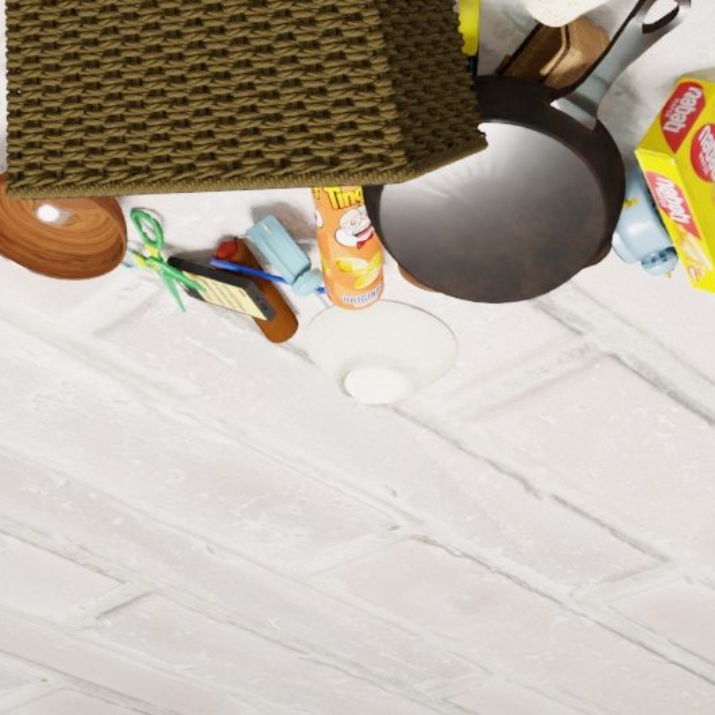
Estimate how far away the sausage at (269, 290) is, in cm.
132.9
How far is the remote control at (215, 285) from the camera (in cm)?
129.6
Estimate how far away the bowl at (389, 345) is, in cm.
140.2
